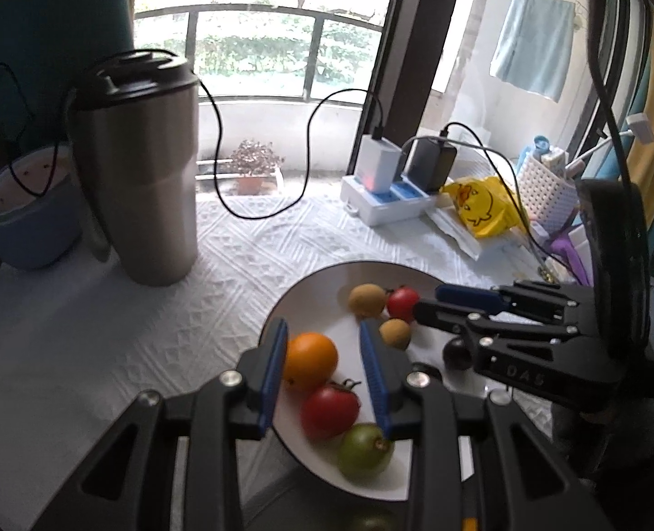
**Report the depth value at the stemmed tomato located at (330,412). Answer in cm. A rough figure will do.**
Roughly 13 centimeters.

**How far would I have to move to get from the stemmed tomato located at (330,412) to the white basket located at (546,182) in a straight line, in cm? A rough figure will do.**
~43 centimeters

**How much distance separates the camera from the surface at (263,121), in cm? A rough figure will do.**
The camera is 152 centimeters from the surface at (263,121).

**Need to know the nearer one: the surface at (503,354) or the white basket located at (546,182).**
Closer: the surface at (503,354)

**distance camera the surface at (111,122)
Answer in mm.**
97 millimeters.

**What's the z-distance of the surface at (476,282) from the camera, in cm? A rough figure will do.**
Estimated at 27 centimeters.

